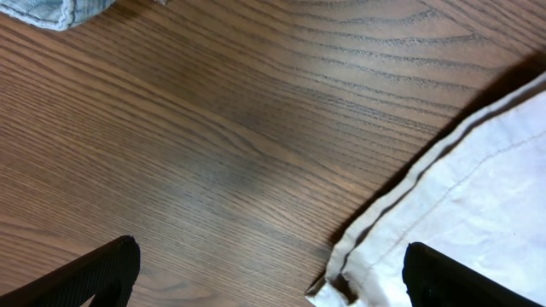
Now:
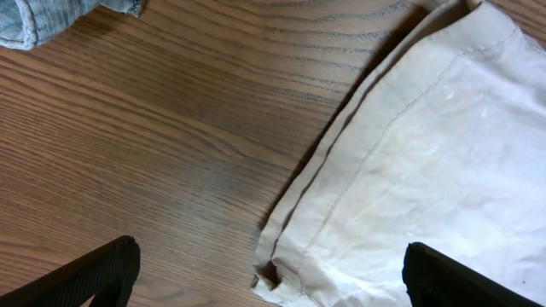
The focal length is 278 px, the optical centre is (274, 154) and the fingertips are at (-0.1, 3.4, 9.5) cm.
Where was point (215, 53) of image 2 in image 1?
[240, 47]
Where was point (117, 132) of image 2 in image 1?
[132, 120]
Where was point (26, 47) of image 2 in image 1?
[60, 28]
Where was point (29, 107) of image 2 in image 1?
[44, 88]
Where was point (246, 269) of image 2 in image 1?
[251, 265]
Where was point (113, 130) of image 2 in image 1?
[129, 117]
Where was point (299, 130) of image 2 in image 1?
[317, 130]
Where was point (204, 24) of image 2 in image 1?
[231, 16]
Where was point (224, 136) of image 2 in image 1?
[241, 131]
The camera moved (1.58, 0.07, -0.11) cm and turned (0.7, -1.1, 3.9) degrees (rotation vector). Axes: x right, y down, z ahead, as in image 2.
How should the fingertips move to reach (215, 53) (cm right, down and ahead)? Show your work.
In image 1: (240, 47)
Lens distortion: small
Without the rotation = (240, 47) rotated by (-0.7, 1.1, -3.9) degrees = (239, 53)
Disparity in x = 239 - 215 = 24 px
Pixels from centre = 239 - 274 = -35 px
Depth = (focal length × move right - pixels from centre × move ahead) / disparity = (278 × 1.58 - (-35) × (-0.11)) / 24 = (439.24 - 3.85) / 24 = 435.39 / 24 = 18.1 cm
Right of the camera = (x - centre x) × depth / focal length = (215 - 274) × 18.1 / 278 = -3.8 cm
Down from the camera = (y - centre y) × depth / focal length = (53 - 154) × 18.1 / 278 = -6.6 cm
Offset = (right, down, depth) - fingertips = (-3.8, -6.6, 18.1) - (-0.1, 3.4, 9.5) = (-3.7, -10.0, 8.6) cm
Between the fingers? no
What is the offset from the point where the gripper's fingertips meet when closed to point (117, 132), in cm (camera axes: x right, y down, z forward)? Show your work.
In image 1: (132, 120)
Lens distortion: small
Without the rotation = (132, 120) rotated by (-0.7, 1.1, -3.9) degrees = (137, 133)
Disparity in x = 137 - 117 = 20 px
Pixels from centre = 137 - 274 = -137 px
Depth = (focal length × move right - pixels from centre × move ahead) / disparity = (278 × 1.58 - (-137) × (-0.11)) / 20 = (439.24 - 15.07) / 20 = 424.17 / 20 = 21.2 cm
Right of the camera = (x - centre x) × depth / focal length = (117 - 274) × 21.2 / 278 = -12.0 cm
Down from the camera = (y - centre y) × depth / focal length = (132 - 154) × 21.2 / 278 = -1.7 cm
Offset = (right, down, depth) - fingertips = (-12.0, -1.7, 21.2) - (-0.1, 3.4, 9.5) = (-11.9, -5.1, 11.7) cm
Between the fingers? no
